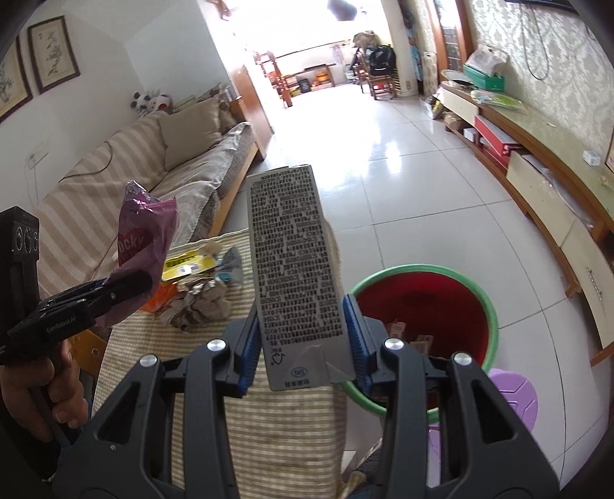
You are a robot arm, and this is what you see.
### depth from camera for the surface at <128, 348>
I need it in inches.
14.5 in.

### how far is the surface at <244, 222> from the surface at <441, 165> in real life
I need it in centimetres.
124.0 cm.

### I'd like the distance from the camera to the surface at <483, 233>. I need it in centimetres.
80.6 cm.

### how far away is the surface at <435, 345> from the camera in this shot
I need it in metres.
0.402 m.

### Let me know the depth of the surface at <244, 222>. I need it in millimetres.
1363 mm.

